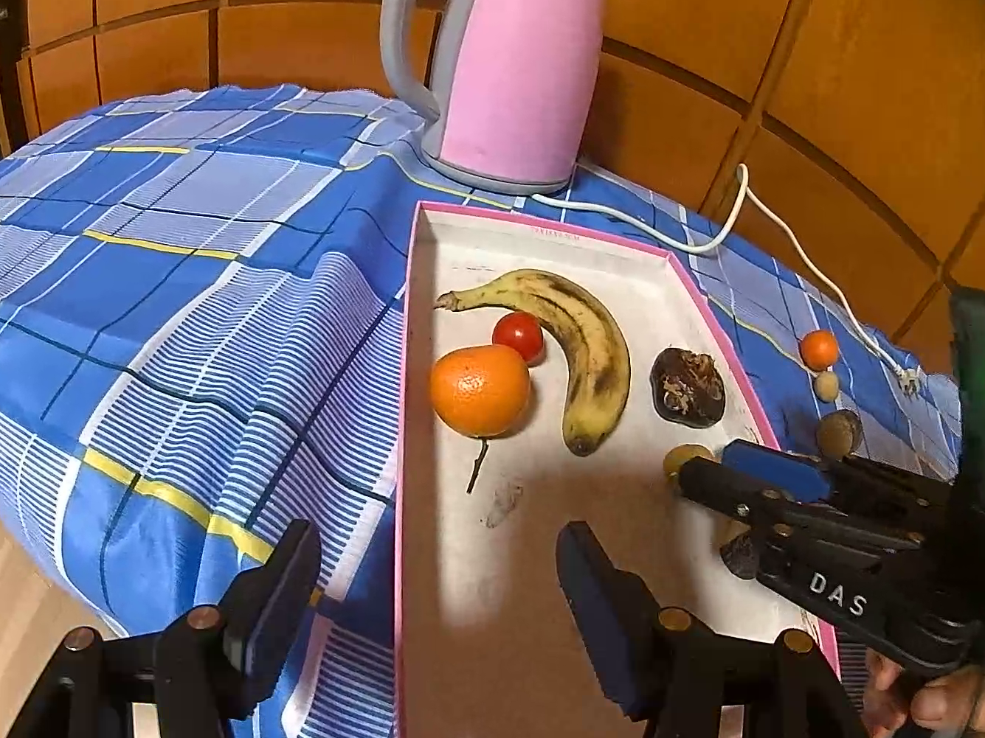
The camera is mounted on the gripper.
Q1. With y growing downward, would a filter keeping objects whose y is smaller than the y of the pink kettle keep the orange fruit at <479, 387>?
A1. no

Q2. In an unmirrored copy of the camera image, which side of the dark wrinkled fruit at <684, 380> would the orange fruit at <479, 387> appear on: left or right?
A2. left

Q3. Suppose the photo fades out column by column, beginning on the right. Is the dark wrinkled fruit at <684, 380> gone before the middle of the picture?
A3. yes

